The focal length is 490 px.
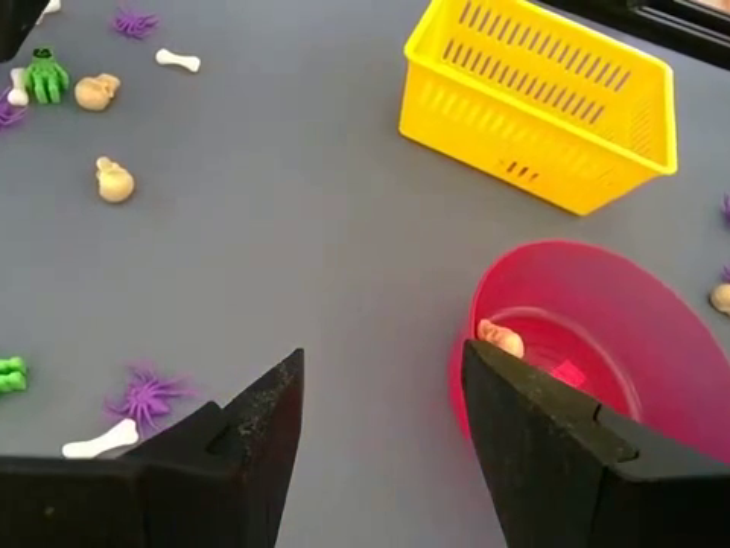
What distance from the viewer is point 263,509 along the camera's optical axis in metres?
0.071

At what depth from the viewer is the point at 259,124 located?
28.1 cm

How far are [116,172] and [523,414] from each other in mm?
215

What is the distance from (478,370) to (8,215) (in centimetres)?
22.0

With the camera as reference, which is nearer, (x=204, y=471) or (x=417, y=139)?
(x=204, y=471)

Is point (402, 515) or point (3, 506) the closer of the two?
point (3, 506)

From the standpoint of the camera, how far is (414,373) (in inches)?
8.85

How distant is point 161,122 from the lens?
262 mm

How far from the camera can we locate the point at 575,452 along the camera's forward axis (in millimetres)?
64

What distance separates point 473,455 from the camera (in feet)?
0.696

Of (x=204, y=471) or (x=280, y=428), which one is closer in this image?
(x=204, y=471)

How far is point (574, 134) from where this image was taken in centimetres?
25.8

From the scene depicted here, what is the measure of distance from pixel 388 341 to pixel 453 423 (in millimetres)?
46

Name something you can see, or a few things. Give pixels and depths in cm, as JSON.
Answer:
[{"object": "pink bowl", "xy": [612, 352], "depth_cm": 25.3}, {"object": "purple spider", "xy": [148, 399], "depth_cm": 18.2}]

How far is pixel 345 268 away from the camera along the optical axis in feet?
0.802

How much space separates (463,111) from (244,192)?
127 millimetres

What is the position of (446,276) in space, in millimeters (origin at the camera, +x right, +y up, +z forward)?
(42, -1, 260)

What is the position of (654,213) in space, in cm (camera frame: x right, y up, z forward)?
(18.8, 3.9, 33.5)
